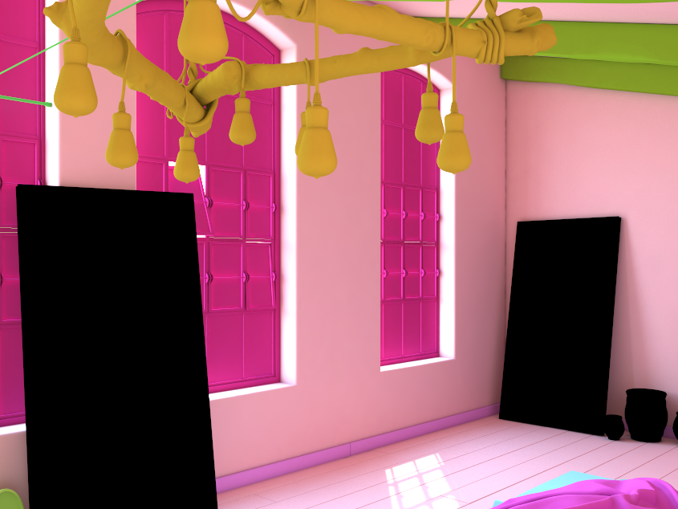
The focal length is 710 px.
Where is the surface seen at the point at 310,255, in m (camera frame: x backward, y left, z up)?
(-6.02, 0.24, -0.01)

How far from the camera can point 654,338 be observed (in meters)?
7.22

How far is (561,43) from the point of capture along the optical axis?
594 cm

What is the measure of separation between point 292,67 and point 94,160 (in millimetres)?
2428

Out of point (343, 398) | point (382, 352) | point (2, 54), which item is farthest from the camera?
point (382, 352)

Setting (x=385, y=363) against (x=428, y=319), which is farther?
(x=428, y=319)

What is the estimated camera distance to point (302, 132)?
2552 mm

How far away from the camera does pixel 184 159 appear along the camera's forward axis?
271 cm

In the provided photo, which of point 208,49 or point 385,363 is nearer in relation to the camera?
point 208,49

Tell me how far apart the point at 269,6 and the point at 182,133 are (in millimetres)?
3682

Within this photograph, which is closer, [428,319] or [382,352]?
[382,352]

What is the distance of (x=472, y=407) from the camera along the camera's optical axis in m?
7.82

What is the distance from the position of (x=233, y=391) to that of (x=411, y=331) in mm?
2423

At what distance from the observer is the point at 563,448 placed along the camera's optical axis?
6.66 m

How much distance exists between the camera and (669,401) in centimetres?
711

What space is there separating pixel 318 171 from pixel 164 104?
45.2 inches

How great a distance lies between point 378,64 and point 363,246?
4071 mm

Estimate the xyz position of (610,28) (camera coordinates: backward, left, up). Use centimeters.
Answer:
(-566, -211, 176)

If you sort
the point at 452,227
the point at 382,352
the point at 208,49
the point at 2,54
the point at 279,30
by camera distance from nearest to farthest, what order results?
1. the point at 208,49
2. the point at 2,54
3. the point at 279,30
4. the point at 382,352
5. the point at 452,227

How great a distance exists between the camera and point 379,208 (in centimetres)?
669

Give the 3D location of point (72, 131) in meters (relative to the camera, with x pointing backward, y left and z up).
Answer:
(-4.47, 1.69, 0.78)

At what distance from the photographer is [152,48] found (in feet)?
16.9

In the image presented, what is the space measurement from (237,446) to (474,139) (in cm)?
432
